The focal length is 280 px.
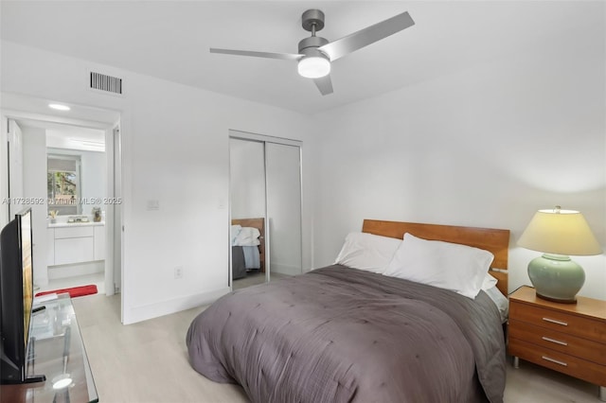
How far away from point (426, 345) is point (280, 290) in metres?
1.05

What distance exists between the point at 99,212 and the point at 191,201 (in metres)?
3.11

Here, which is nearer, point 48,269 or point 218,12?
point 218,12

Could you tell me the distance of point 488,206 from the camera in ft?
8.78

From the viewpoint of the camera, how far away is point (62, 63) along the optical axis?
2463 mm

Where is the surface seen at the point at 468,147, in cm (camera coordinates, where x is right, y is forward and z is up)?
(165, 280, 54)

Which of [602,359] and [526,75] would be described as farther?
[526,75]

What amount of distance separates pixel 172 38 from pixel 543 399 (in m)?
3.65

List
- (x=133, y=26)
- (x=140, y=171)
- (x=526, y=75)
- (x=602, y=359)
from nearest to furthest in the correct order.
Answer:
(x=602, y=359) < (x=133, y=26) < (x=526, y=75) < (x=140, y=171)

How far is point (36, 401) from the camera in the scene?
3.24ft

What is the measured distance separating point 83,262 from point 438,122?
5672 mm

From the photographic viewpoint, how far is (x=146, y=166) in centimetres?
292

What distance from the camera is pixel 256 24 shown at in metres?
2.03

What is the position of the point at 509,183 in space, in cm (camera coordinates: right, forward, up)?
(187, 255, 16)

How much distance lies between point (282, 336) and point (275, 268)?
95.5 inches

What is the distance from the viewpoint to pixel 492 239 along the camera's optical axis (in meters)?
2.56

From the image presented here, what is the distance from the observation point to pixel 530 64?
7.98 ft

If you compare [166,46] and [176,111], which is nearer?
[166,46]

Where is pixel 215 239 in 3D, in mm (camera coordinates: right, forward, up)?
(-1061, 3410, -465)

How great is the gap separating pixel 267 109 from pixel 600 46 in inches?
128

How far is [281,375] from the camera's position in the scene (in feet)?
4.81

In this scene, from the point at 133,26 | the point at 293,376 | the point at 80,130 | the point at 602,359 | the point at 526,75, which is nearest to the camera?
the point at 293,376

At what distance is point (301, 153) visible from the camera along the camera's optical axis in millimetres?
4285
